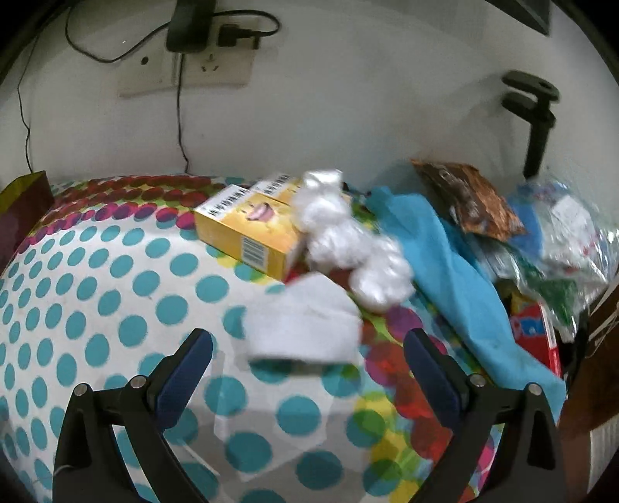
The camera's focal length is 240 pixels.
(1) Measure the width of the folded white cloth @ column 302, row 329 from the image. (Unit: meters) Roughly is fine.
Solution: 0.06 metres
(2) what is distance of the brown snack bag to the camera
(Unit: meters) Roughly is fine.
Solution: 0.19 metres
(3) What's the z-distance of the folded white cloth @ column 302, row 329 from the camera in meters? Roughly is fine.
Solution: 0.11 metres
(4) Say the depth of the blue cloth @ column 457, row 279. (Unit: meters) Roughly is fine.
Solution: 0.15 metres
